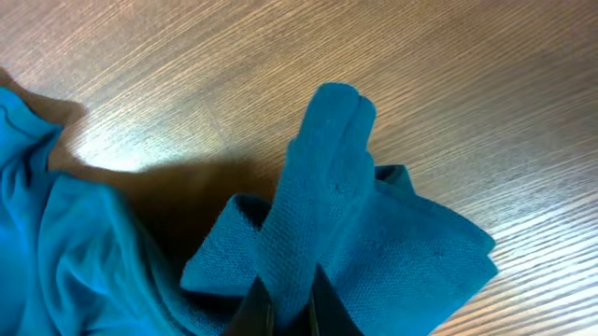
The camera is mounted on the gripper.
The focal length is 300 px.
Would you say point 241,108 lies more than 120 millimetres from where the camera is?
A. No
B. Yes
B.
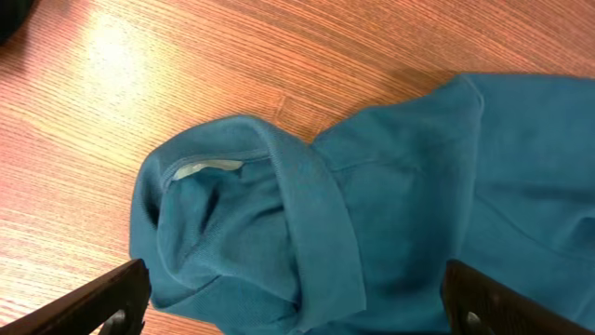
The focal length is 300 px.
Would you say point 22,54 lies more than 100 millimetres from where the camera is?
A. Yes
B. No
A.
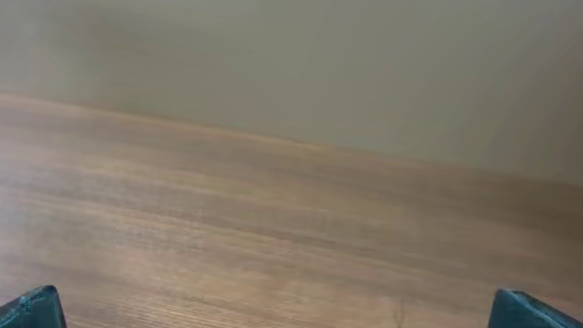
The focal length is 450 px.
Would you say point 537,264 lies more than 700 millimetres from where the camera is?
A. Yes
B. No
B.
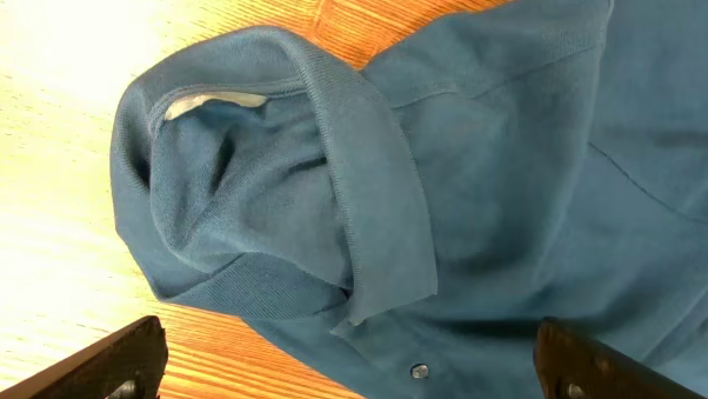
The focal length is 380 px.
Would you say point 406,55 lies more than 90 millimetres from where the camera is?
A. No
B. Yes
B.
